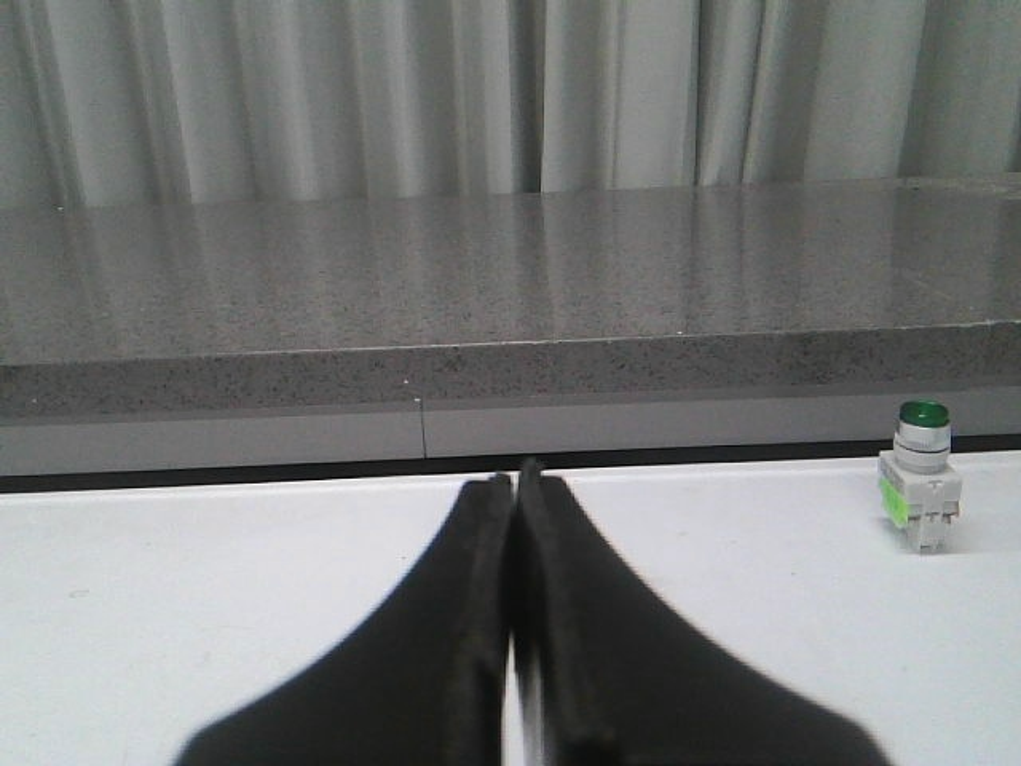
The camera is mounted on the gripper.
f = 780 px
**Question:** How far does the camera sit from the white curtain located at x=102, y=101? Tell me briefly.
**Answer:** 107 centimeters or so.

